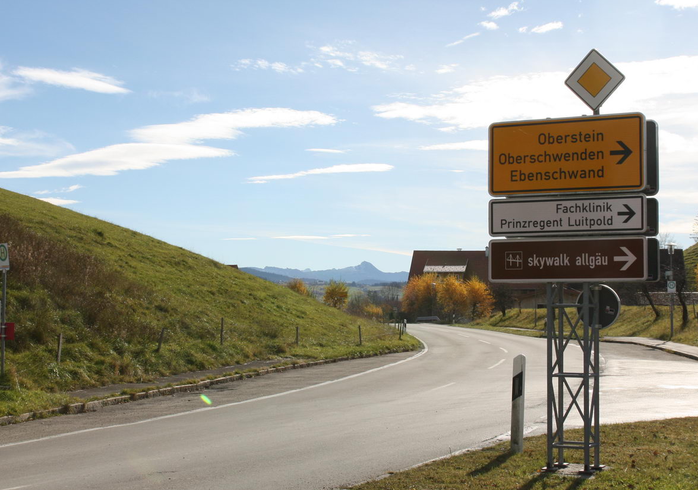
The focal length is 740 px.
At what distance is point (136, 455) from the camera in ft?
31.6

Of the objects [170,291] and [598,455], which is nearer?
[598,455]

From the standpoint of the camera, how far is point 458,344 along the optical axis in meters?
41.4

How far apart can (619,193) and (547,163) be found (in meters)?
0.78

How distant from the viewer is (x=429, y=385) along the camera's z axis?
19.2 meters

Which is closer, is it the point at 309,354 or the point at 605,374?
the point at 605,374

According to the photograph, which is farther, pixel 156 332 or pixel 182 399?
pixel 156 332

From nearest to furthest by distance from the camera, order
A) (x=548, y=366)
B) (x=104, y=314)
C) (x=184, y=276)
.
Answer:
(x=548, y=366) < (x=104, y=314) < (x=184, y=276)

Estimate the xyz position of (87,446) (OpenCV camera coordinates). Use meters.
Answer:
(-3.69, 2.85, 10.32)

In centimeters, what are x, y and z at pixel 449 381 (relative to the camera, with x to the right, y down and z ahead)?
(271, 370, 2016)

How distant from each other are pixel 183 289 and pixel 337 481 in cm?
2362

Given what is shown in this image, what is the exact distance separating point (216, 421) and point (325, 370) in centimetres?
1083

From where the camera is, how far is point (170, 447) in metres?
10.2

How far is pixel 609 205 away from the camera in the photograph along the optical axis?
7642mm

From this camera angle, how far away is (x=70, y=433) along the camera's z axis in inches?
457

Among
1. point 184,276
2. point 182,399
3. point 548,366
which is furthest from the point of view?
point 184,276

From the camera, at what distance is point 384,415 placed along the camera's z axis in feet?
43.8

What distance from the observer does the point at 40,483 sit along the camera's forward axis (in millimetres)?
7969

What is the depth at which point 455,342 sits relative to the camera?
142 feet

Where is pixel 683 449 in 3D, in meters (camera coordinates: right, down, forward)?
(3.97, 2.43, 8.95)

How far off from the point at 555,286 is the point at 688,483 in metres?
2.44

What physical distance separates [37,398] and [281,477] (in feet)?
25.3

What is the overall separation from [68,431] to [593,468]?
815 centimetres
